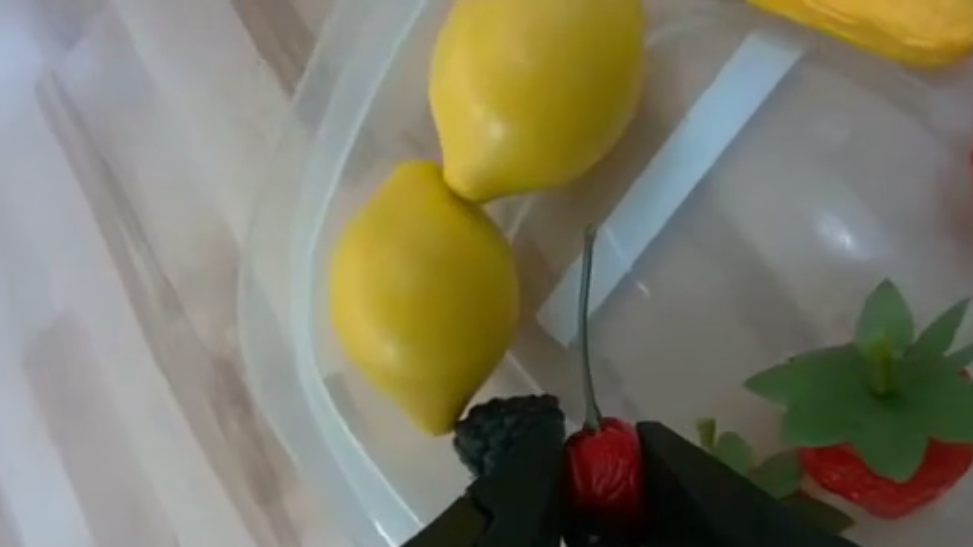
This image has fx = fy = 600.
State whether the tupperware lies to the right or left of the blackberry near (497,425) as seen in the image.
right
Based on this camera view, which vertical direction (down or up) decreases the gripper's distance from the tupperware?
up
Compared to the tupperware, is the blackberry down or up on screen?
down
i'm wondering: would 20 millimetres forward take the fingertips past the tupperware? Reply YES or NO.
NO
